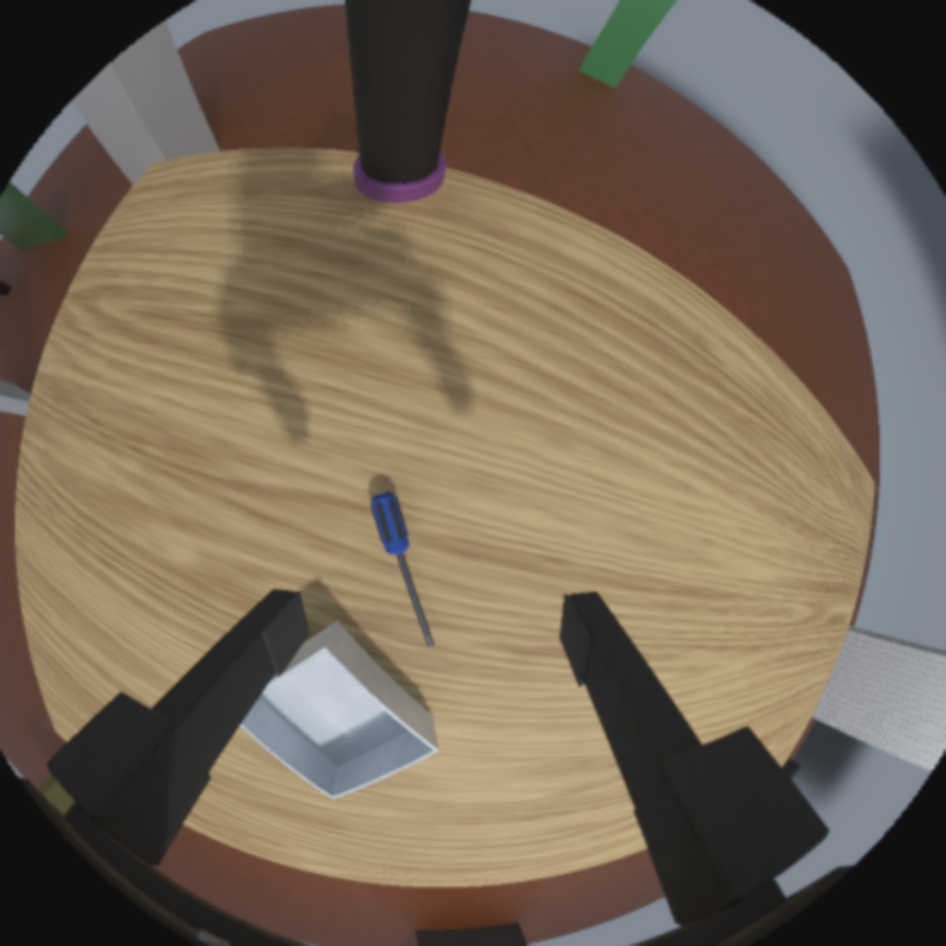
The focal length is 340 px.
Up or down, and how much, to bring the fingers in line with the tray at (340, 717) in the wrist camera picture?
1. 16.3 centimeters down
2. 16.3 centimeters up
1. 16.3 centimeters down
How far apart sideways are the gripper tips and the tray at (340, 717), and in what direction?
1. 9.4 centimeters left
2. 9.4 centimeters right
1. 9.4 centimeters left
Along the approach vector, what's the offset from the TCP to the tray at (340, 717)?
1. 15.2 centimeters
2. 61.9 centimeters
3. 30.6 centimeters
4. 7.5 centimeters
4. 7.5 centimeters
Relative to my gripper, is the screwdriver at (396, 546) on the left or the right?
1. left
2. right
1. left
Tell me the along-axis distance from the gripper's tips to the screwdriver at (396, 546).
1. 4.7 centimeters
2. 9.7 centimeters
3. 6.8 centimeters
4. 3.3 centimeters
2. 9.7 centimeters
